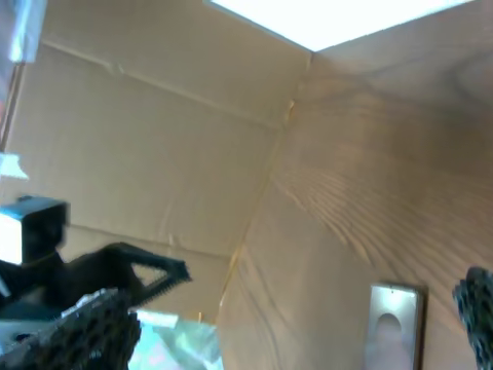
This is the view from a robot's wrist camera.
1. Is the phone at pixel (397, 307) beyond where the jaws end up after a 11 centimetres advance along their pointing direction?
Yep.
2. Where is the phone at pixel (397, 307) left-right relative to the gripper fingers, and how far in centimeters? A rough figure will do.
12 centimetres right.
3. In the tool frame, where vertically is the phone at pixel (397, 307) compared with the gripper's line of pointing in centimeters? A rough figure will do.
20 centimetres down.
